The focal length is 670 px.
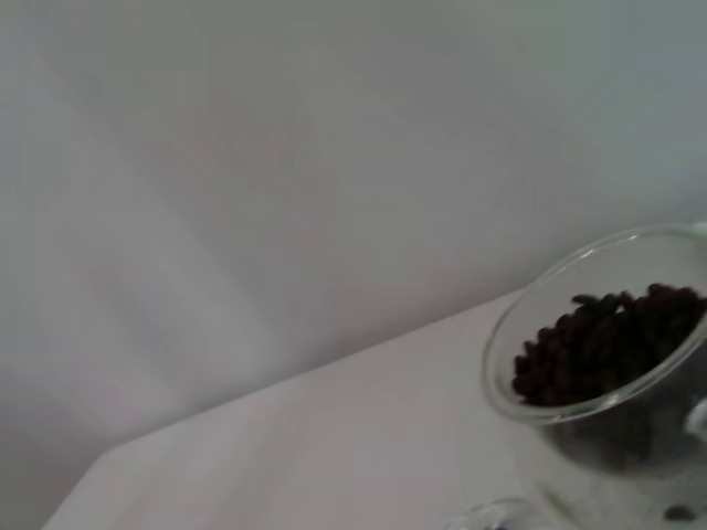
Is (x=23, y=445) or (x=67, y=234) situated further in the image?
(x=23, y=445)

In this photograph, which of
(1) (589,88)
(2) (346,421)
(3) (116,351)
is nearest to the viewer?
(1) (589,88)

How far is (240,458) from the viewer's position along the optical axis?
50.8 cm

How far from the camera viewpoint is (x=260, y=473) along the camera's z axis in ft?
1.54

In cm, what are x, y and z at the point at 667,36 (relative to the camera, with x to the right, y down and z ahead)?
(14.7, -11.0, 32.4)

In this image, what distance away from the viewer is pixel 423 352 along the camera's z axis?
449 millimetres

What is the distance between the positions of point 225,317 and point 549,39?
12.85 inches

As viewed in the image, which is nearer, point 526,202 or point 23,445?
point 526,202

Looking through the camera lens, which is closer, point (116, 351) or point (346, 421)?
point (346, 421)

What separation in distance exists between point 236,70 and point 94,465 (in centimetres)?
51.0

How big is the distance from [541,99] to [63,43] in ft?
0.97

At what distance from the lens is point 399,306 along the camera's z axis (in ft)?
1.58

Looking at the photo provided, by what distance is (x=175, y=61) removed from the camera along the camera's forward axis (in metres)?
0.41

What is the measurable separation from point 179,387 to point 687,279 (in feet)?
1.49

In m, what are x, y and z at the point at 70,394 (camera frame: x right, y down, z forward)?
(-0.290, 0.128, 0.674)

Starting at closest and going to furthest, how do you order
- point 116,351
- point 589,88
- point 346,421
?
point 589,88
point 346,421
point 116,351

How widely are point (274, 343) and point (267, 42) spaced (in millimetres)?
251

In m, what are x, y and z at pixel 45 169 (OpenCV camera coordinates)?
(-0.231, -0.071, 0.494)

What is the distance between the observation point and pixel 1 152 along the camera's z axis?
495mm

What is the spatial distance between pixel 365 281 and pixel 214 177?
0.13 meters

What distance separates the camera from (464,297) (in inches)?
18.00

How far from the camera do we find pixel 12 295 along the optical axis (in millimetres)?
599

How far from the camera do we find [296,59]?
38.6 centimetres
